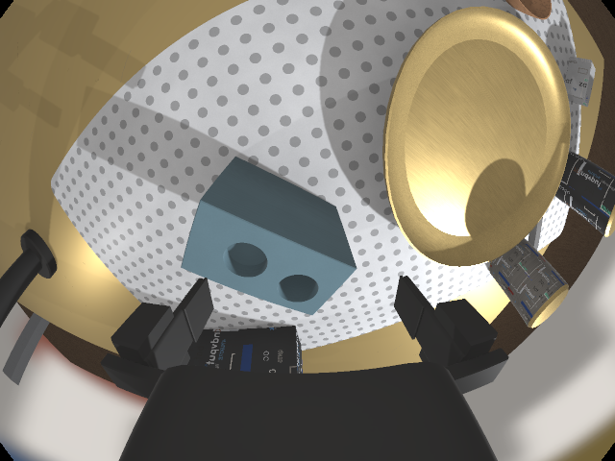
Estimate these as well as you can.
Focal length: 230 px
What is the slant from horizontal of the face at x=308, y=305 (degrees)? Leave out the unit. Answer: 1
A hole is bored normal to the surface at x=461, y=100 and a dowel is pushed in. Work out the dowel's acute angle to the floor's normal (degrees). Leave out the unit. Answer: 0
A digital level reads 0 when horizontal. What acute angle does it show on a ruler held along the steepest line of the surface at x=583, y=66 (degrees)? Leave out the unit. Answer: 90
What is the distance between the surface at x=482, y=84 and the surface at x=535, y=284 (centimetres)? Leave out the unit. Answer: 22
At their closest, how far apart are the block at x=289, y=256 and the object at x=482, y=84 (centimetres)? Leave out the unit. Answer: 4
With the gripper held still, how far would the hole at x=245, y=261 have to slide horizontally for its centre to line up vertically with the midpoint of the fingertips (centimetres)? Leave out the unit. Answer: 3
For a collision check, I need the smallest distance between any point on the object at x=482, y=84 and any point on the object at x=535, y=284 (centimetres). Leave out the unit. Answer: 2
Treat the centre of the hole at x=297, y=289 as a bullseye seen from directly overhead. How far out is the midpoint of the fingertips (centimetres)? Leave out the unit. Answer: 2
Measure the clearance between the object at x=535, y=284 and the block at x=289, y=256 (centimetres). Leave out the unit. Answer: 24
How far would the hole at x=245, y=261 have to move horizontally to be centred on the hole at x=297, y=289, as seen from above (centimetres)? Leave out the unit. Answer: 4
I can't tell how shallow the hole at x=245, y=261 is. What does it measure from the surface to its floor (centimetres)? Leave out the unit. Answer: 1
